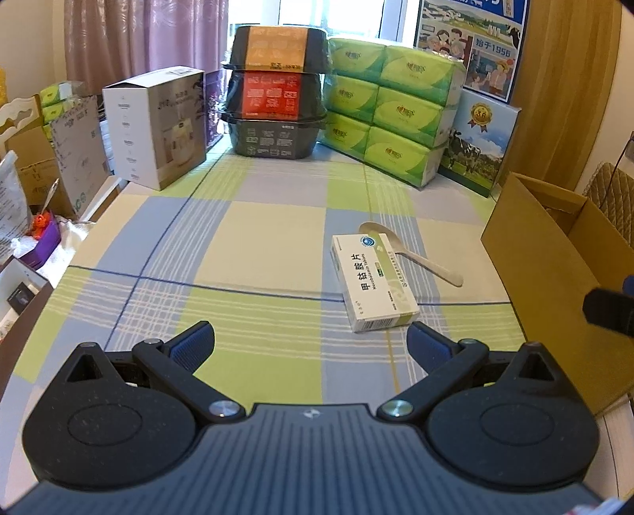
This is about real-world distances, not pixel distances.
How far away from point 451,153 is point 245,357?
0.552m

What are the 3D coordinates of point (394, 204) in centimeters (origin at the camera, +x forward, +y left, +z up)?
(47.7, -13.9, 8.0)

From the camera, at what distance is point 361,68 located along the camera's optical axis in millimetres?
475

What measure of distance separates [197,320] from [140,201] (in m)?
0.260

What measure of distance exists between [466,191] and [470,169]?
0.049 metres

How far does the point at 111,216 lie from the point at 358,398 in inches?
16.72

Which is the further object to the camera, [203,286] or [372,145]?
[372,145]

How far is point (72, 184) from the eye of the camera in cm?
79.5

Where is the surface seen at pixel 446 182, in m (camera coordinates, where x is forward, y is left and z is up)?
(0.568, -0.285, 0.149)

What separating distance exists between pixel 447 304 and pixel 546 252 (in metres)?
0.141

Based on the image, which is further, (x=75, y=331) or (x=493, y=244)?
(x=493, y=244)

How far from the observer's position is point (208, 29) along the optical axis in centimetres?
102.0

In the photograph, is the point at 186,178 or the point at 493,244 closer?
the point at 493,244

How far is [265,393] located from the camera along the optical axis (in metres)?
0.233

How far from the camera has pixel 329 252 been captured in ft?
1.234

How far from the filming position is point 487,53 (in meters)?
0.407

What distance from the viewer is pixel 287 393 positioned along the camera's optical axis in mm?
235

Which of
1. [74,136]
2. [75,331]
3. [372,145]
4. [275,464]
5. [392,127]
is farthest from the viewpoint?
[74,136]

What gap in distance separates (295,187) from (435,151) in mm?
265

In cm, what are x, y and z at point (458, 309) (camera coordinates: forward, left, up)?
(32.1, -17.6, -6.9)

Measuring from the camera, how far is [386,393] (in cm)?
24.0

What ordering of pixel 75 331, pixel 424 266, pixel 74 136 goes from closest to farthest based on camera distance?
pixel 75 331, pixel 424 266, pixel 74 136

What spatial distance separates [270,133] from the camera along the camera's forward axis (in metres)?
0.511
